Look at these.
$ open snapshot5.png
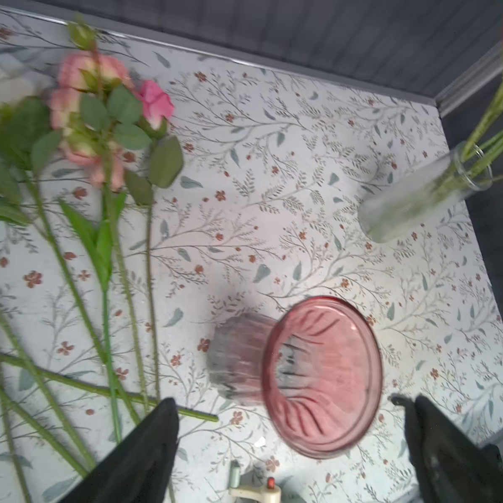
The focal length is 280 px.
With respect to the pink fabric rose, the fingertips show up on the right side of the frame.
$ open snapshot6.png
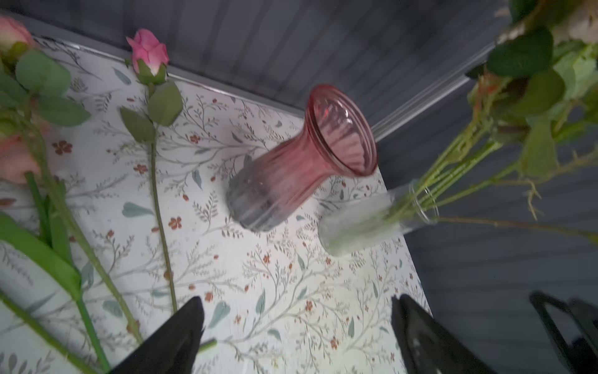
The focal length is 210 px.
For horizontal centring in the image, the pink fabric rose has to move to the right.
